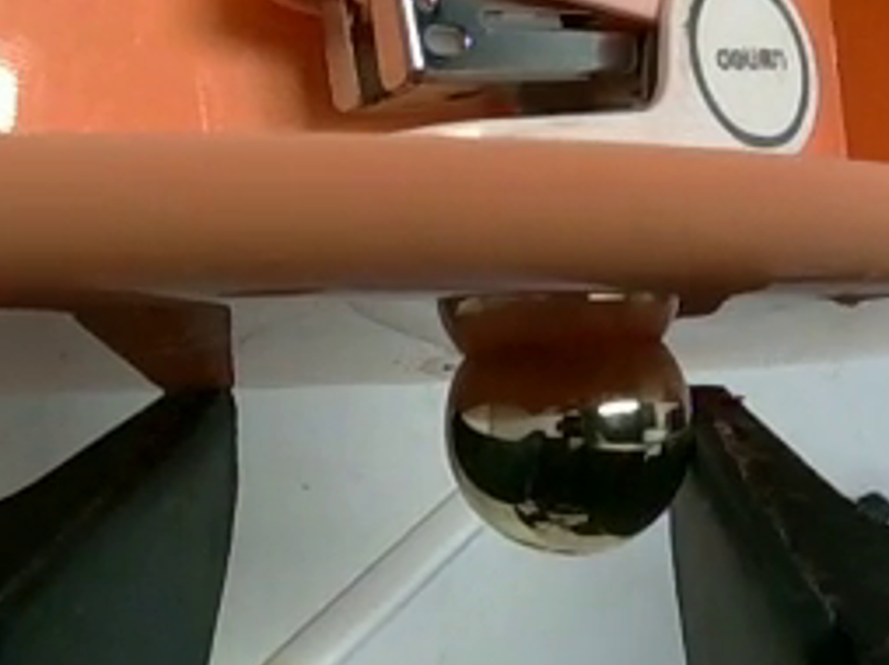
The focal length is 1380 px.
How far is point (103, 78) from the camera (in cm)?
15.0
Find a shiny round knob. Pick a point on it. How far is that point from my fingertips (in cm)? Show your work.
Where the fingertips would meet: pixel (445, 413), depth ≈ 14.9 cm
Shiny round knob: pixel (565, 435), depth ≈ 11.7 cm
Forward = object depth - fingertip depth = 11.7 - 14.9 = -3.2 cm
Right of the fingertips ≈ 1.1 cm
Down from the fingertips ≈ -0.2 cm
Distance = sqrt(forward^2 + right^2 + down^2) = sqrt((-3.2)^2 + 1.1^2 + (-0.2)^2) = 3.4 cm
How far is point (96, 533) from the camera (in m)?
0.099
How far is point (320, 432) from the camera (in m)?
0.352
